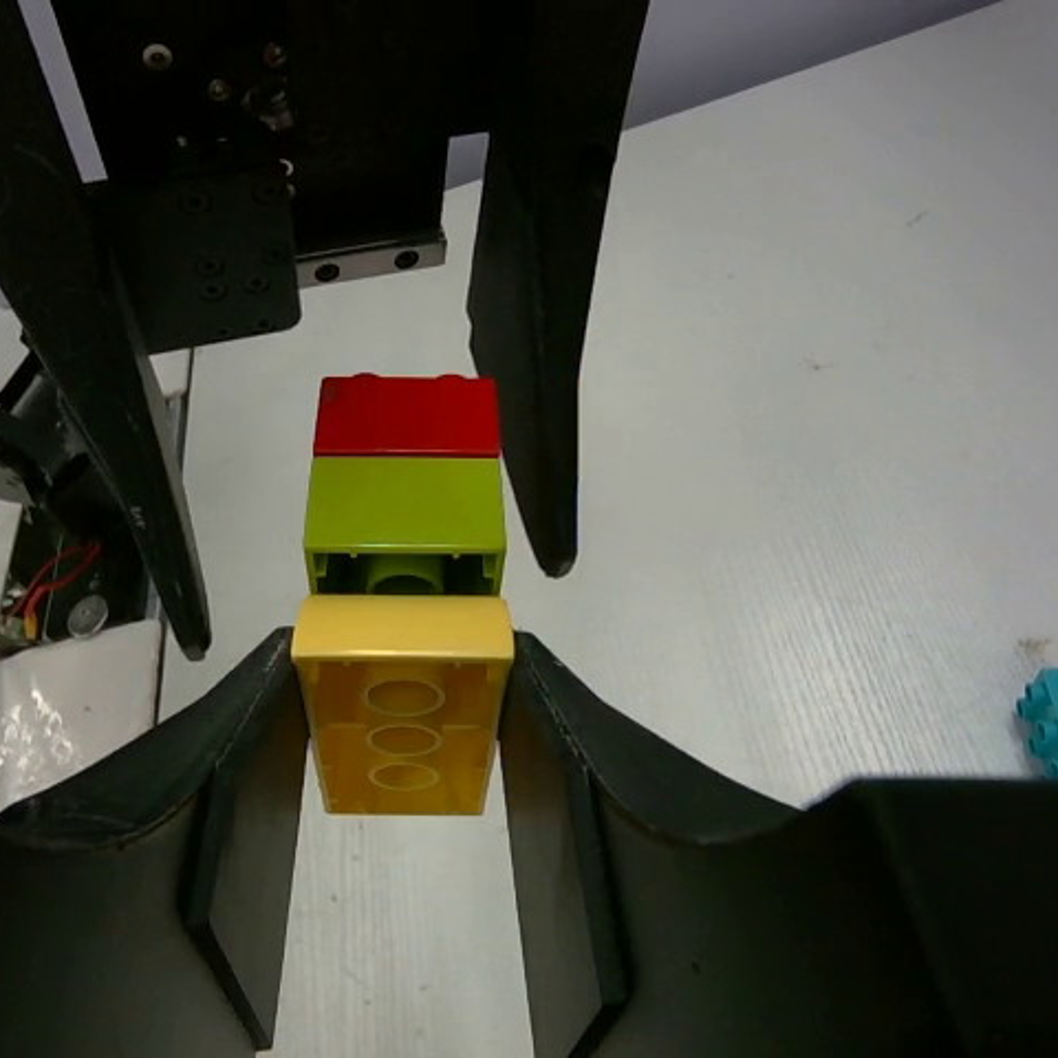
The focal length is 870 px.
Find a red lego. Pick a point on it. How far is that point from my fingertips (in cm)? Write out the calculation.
Where the fingertips would meet: at (402, 647), depth ≈ 14.9 cm
Red lego: at (369, 413), depth ≈ 15.0 cm
Ahead = object depth − fingertip depth = 15.0 − 14.9 = 0.1 cm
Right of the fingertips ≈ -0.6 cm
Down from the fingertips ≈ -4.0 cm
Distance = √(ahead² + right² + down²) = √(0.1² + (-0.6)² + (-4.0)²) = 4.0 cm
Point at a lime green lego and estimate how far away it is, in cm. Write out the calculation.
Pixel: (373, 508)
Edges: (307, 523), (503, 527)
Span in the image = √((503 − 307)² + (527 − 523)²) = 196 px
Physical span ≈ 3.1 cm
Distance = focal length × physical span / span in the image = 870 × 3.1 / 196 = 13.8 cm
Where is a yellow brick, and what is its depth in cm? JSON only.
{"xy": [402, 673], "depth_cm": 12.7}
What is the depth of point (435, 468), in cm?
14.2
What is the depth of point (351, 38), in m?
0.15
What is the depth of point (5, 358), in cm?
48.2
